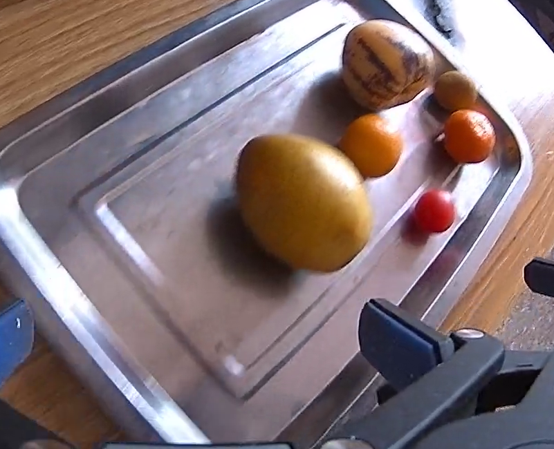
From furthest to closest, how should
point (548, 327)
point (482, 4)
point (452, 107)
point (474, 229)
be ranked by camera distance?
1. point (548, 327)
2. point (482, 4)
3. point (452, 107)
4. point (474, 229)

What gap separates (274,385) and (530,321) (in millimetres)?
1224

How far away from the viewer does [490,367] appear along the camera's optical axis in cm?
8.9

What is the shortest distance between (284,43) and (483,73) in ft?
0.540

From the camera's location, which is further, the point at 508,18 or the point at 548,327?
the point at 548,327

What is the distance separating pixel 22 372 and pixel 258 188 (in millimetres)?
124

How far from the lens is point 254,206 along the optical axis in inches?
8.37

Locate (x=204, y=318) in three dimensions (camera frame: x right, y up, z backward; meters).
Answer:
(-0.031, -0.041, -0.221)

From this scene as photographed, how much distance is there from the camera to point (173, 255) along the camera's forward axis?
0.741 ft

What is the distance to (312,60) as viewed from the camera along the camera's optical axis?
297 millimetres

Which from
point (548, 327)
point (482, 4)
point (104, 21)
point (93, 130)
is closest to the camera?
point (93, 130)

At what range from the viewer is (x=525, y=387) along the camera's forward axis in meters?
0.090

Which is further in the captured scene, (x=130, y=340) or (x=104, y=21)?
(x=104, y=21)

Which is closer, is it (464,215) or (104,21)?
(104,21)

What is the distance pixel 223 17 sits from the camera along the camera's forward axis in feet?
0.880

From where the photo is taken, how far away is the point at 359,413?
0.709 ft

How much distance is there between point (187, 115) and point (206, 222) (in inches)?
2.29

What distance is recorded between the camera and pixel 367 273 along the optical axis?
259mm

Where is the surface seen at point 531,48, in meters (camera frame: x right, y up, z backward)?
(0.231, 0.147, -0.394)

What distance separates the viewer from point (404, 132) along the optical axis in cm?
30.2

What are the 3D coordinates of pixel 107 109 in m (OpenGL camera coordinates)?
(-0.081, 0.055, -0.233)

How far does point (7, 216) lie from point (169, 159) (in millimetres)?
82

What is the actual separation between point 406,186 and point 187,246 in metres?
0.132
